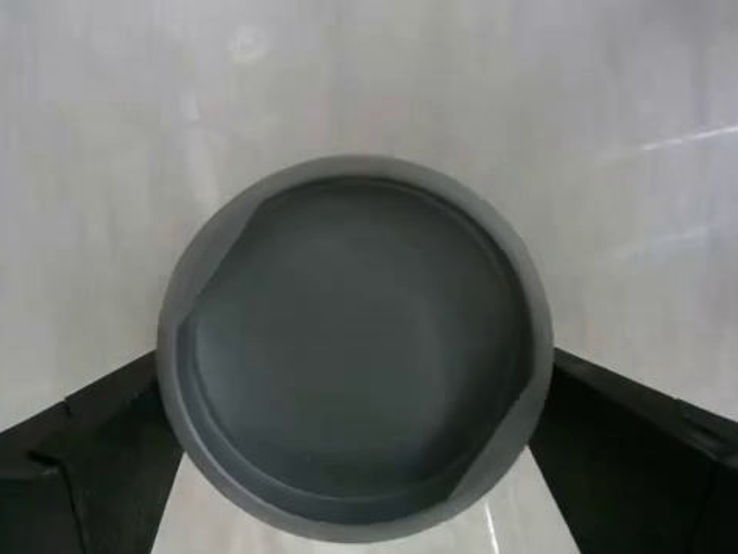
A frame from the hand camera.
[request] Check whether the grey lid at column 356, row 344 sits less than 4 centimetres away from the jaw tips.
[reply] Yes.
